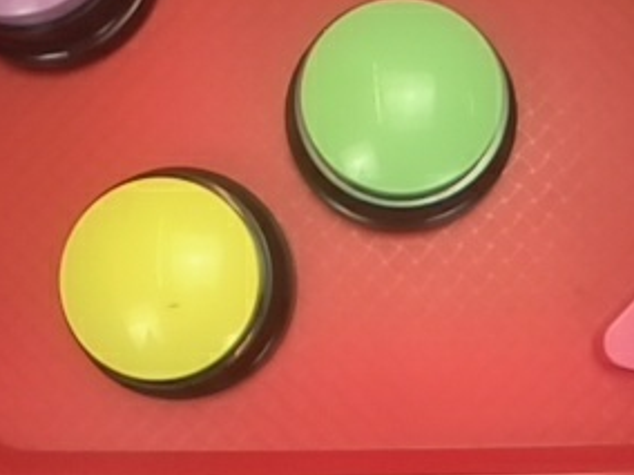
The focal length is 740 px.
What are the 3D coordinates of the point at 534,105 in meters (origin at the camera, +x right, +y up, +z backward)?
(0.085, 0.053, -0.290)

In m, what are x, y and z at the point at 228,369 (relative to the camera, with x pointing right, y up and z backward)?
(-0.032, -0.047, -0.269)

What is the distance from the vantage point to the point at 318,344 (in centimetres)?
28.7

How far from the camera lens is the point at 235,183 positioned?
11.53 inches

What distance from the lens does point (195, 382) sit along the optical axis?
0.268 m

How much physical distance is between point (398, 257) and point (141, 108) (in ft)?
0.392

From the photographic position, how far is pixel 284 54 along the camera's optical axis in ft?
1.002

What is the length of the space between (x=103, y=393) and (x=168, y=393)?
0.114 feet

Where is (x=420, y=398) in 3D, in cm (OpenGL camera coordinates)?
(3.9, -6.1, -27.9)

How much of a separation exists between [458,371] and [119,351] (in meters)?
0.125

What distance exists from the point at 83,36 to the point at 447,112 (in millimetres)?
147

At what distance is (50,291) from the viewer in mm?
303

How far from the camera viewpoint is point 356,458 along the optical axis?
0.275 m

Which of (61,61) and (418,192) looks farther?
(61,61)

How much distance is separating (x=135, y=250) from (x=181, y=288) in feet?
0.070

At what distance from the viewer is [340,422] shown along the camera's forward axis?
28.1cm

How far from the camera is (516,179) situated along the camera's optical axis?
0.287 m

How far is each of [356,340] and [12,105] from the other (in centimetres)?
17.0

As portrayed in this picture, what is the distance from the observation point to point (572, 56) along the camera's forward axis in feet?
0.955
